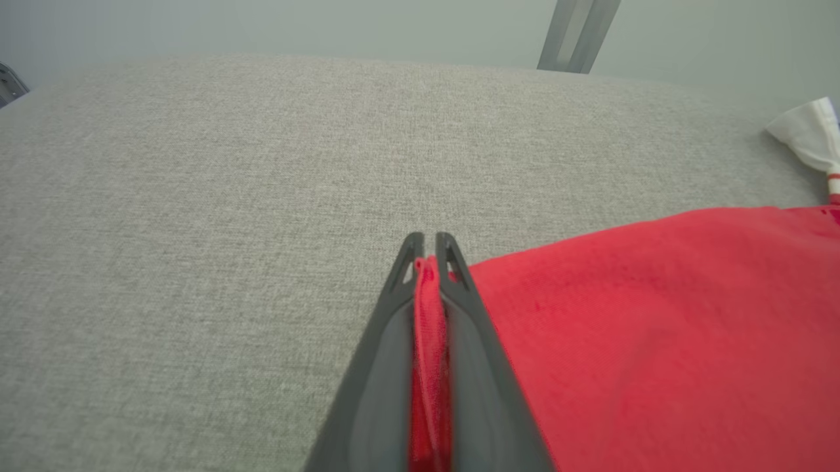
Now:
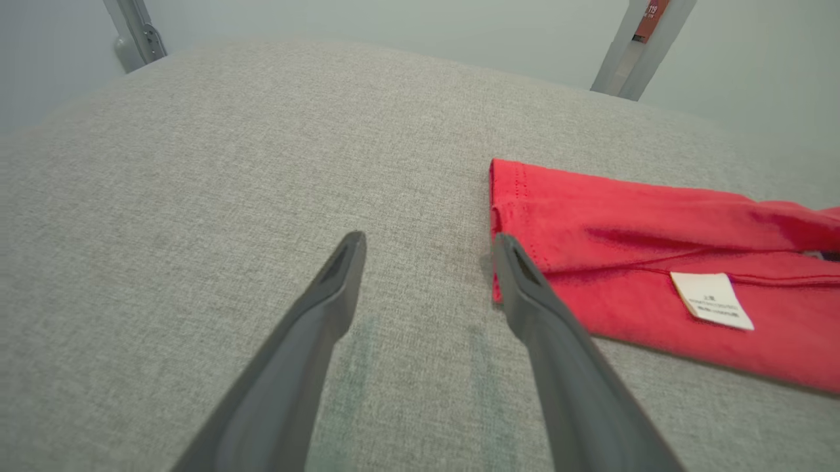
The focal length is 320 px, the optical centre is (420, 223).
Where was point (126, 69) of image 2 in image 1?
out of view
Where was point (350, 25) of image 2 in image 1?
[244, 20]
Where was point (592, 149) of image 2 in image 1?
[576, 190]
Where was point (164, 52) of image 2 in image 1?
[25, 89]
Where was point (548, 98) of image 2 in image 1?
[500, 105]
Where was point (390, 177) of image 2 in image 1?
[262, 345]
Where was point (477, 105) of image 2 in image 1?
[401, 143]
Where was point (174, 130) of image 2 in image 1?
out of view
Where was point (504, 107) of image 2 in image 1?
[440, 138]
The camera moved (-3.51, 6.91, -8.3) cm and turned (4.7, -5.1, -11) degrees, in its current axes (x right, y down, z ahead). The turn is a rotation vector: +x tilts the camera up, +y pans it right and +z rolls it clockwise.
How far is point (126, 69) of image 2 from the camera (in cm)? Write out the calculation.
Match in image 1: out of view, so can't triangulate
Estimated depth ~ 61.3 cm
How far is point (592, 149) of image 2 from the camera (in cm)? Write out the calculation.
Match in image 1: (576, 190)
Lens distortion: small
With the camera's turn undone = (576, 190) rotated by (-4.7, 5.1, 11) degrees = (614, 250)
Disparity in y = 250 - 149 = 101 px
Pixels from centre = 250 - 223 = 27 px
Depth = (focal length * move down - pixels from centre * move ahead) / disparity = (320 * 6.91 - 27 * (-8.3)) / 101 = (2211.2 - (-224.1)) / 101 = 2435.3 / 101 = 24.1 cm
